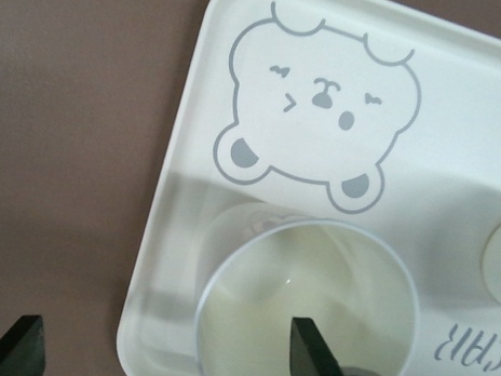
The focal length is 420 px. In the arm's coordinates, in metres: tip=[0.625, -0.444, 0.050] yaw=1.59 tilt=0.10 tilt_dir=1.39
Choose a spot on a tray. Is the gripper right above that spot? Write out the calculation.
Tray: at (411, 150)
Where the gripper would land: (163, 292)
Gap right in the picture ≈ 0.133 m
Gap up in the picture ≈ 0.069 m
Picture right, in the arm's axes = (cos(yaw), sin(yaw)) = (cos(1.59), sin(1.59)) = (-0.019, 1.000)
Picture up, in the arm's axes = (-sin(yaw), cos(yaw)) = (-1.000, -0.019)
Move = gap right × picture right + gap up × picture up = 0.133 × (-0.019, 1.000) + 0.069 × (-1.000, -0.019) = (-0.072, 0.132) m
Goal = tip + move = (0.625, -0.444) + (-0.072, 0.132) = (0.553, -0.312) m
Length of the move = √((-0.072)² + 0.132²) = 0.150 m
Lined up (within 0.02 m)? 0.150 ≥ 0.02, so no
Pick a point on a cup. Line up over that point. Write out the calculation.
Cup: at (278, 264)
Where the gripper would land: (163, 292)
Gap right in the picture ≈ 0.060 m
Gap up in the picture ≈ 0.012 m
Picture right, in the arm's axes = (cos(yaw), sin(yaw)) = (cos(1.59), sin(1.59)) = (-0.019, 1.000)
Picture up, in the arm's axes = (-sin(yaw), cos(yaw)) = (-1.000, -0.019)
Move = gap right × picture right + gap up × picture up = 0.060 × (-0.019, 1.000) + 0.012 × (-1.000, -0.019) = (-0.013, 0.060) m
Goal = tip + move = (0.625, -0.444) + (-0.013, 0.060) = (0.612, -0.384) m
Length of the move = √((-0.013)² + 0.060²) = 0.061 m
Lined up to begin with (within 0.02 m)? 0.061 ≥ 0.02, so no
